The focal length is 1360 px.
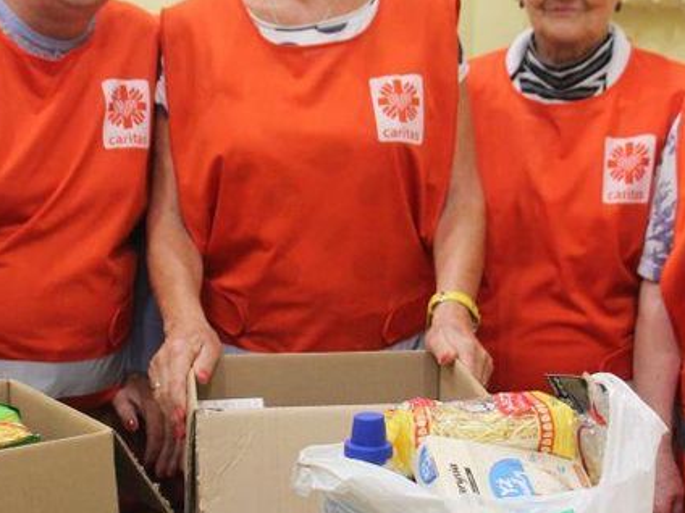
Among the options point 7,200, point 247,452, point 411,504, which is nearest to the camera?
point 411,504

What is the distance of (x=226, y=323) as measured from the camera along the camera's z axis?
192 cm

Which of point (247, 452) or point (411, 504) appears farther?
point (247, 452)

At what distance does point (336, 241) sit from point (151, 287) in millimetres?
270

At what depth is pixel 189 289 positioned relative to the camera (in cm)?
180

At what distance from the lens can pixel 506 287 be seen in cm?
213

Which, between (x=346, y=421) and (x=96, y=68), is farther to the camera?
(x=96, y=68)

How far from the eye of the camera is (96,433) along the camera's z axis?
1208 mm

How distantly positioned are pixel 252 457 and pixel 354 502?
0.70 ft

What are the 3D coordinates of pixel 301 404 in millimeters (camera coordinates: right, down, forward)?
(-48, 173, 1596)

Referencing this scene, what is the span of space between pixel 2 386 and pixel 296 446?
0.33 m

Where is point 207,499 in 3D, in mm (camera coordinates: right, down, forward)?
(-129, 233, 1308)

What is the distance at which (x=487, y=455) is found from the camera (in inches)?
46.6

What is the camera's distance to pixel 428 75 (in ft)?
6.30

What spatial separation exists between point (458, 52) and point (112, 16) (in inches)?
19.7

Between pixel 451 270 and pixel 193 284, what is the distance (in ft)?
1.17

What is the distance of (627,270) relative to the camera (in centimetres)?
210

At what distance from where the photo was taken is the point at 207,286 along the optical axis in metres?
1.93

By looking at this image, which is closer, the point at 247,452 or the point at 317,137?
the point at 247,452

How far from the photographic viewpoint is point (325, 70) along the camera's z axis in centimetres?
188

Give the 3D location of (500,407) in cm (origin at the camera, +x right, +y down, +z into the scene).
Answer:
(15, 14, 127)

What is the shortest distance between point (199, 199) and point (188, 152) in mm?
68

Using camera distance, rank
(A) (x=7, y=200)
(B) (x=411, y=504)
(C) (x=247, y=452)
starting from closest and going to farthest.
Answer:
(B) (x=411, y=504)
(C) (x=247, y=452)
(A) (x=7, y=200)
